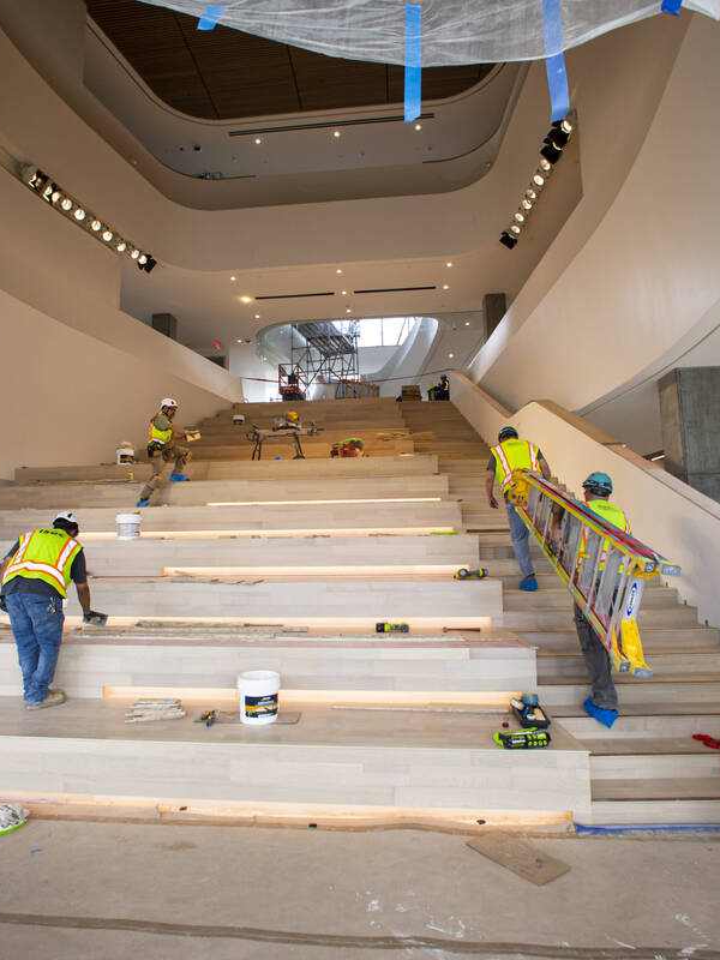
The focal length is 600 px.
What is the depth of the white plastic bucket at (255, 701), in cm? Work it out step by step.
Edges: (258, 670), (258, 725)
Real size across the line of sight ≈ 32.7 cm
Apparent size = 725 − 670 = 55 px
Depth = focal length × real size ÷ apparent size = 600 × 32.7 ÷ 55 = 356.7 cm
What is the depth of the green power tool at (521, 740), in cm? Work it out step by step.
Edges: (493, 740), (551, 738)
Real size across the line of sight ≈ 30.2 cm
Apparent size = √((551 − 493)² + (740 − 738)²) = 58 px
Depth = focal length × real size ÷ apparent size = 600 × 30.2 ÷ 58 = 312.4 cm
